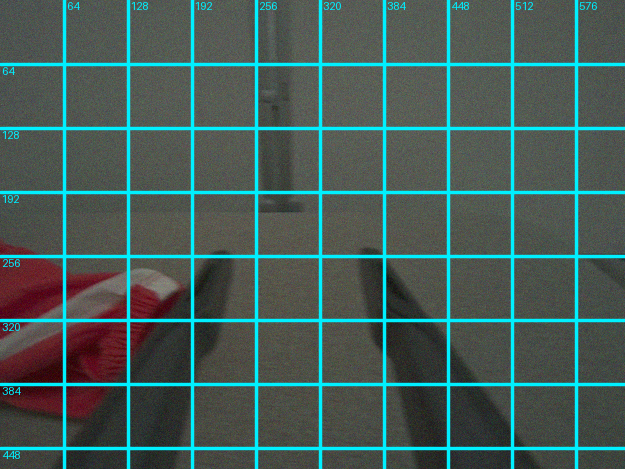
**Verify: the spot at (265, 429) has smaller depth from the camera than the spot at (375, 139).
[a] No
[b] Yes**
b

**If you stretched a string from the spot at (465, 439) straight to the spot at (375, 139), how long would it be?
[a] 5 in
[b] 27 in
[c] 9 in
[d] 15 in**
b

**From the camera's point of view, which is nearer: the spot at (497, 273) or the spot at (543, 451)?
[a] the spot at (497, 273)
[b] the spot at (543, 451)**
b

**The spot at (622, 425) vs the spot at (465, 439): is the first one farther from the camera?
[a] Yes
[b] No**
a

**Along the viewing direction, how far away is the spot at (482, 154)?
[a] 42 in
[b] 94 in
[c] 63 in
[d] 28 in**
d

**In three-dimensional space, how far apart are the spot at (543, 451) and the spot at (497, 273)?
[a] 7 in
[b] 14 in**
a

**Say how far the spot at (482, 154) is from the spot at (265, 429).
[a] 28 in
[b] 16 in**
a

